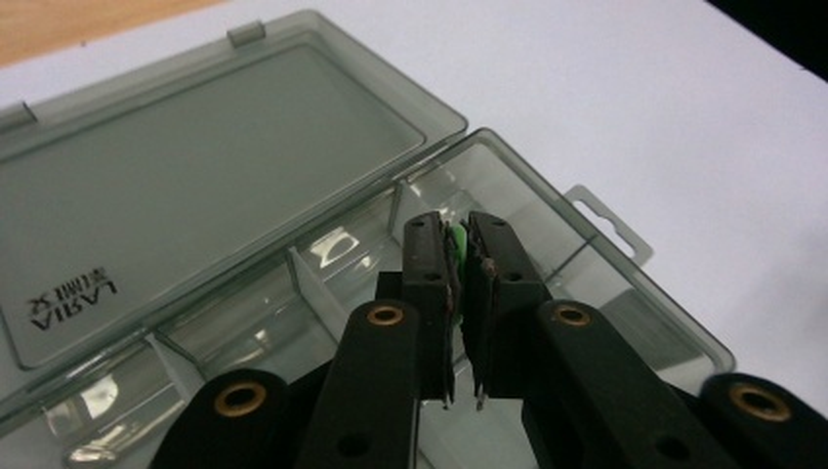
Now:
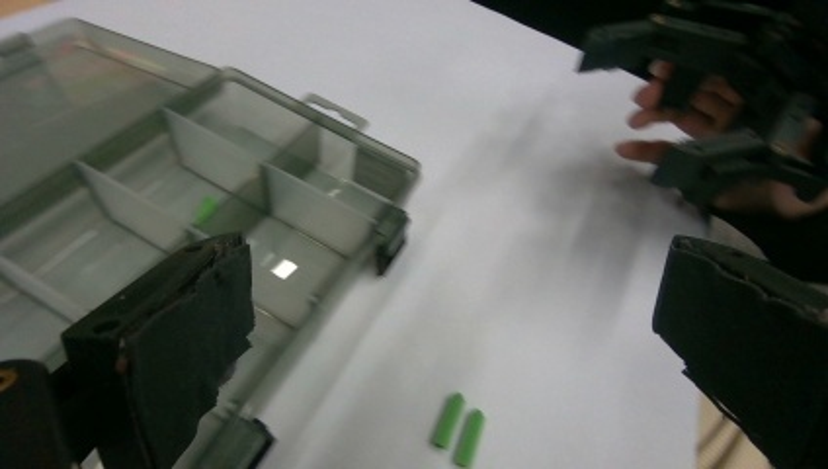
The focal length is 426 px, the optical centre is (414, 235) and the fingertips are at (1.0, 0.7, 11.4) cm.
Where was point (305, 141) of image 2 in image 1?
[569, 268]
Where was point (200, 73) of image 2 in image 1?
[440, 117]
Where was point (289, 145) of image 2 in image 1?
[554, 272]
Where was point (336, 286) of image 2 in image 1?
out of view
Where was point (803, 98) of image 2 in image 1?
out of view
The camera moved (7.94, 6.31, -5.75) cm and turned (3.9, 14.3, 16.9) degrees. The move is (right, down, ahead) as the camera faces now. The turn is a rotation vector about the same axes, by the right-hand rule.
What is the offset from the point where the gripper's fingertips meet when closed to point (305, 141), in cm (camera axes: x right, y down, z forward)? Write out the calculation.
Same point in image 1: (569, 268)
Lens distortion: small
Without the rotation = (569, 268) rotated by (-3.9, -14.3, -16.9) degrees = (465, 265)
Parallax in x = 465 − 305 = 160 px
Pixels from centre = 465 − 414 = 51 px
Depth = (focal length × move right − pixels from centre × move ahead) ÷ parallax = (426 × 7.94 − 51 × (-5.75)) ÷ 160 = (3382.44 − (-293.25)) ÷ 160 = 3675.69 ÷ 160 = 23.0 cm
Right of the camera = (x − centre x) × depth ÷ focal length = (305 − 414) × 23.0 ÷ 426 = -5.9 cm
Down from the camera = (y − centre y) × depth ÷ focal length = (141 − 235) × 23.0 ÷ 426 = -5.1 cm
From the fingertips = (right, down, depth) − fingertips = (-5.9, -5.1, 23.0) − (1.0, 0.7, 11.4) = (-6.9, -5.8, 11.6) cm
Between the fingers? no
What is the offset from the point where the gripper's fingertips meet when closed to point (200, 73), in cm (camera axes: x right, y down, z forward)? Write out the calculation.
Same point in image 1: (440, 117)
Lens distortion: small
Without the rotation = (440, 117) rotated by (-3.9, -14.3, -16.9) degrees = (303, 158)
Parallax in x = 303 − 200 = 103 px
Pixels from centre = 303 − 414 = -111 px
Depth = (focal length × move right − pixels from centre × move ahead) ÷ parallax = (426 × 7.94 − (-111) × (-5.75)) ÷ 103 = (3382.44 − 638.25) ÷ 103 = 2744.19 ÷ 103 = 26.6 cm
Right of the camera ≈ -13.5 cm
Down from the camera ≈ -10.2 cm
From the fingertips = (right, down, depth) − fingertips = (-13.5, -10.2, 26.6) − (1.0, 0.7, 11.4) = (-14.5, -10.9, 15.2) cm
Between the fingers? no
